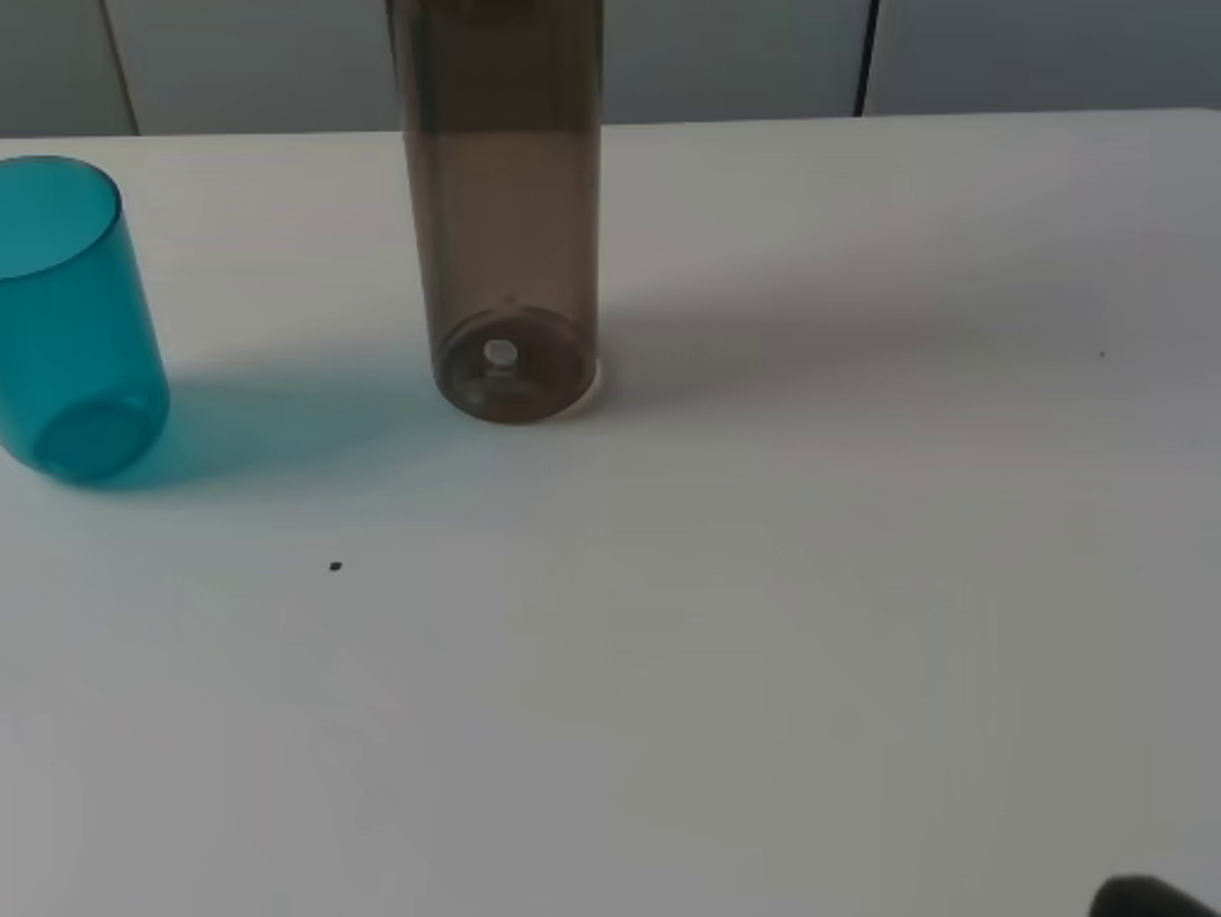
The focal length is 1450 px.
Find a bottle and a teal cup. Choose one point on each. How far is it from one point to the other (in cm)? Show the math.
Bottle: pixel (503, 190), depth ≈ 46.1 cm
Teal cup: pixel (44, 317), depth ≈ 46.4 cm
Difference across the image ≈ 15.1 cm
Depth difference = 46.4 − 46.1 = 0.3 cm
Total distance = √(difference across the image² + depth difference²) = √(15.1² + 0.3²) = 15.1 cm
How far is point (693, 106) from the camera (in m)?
0.788
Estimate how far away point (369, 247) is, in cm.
61.0
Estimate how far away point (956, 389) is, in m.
0.537
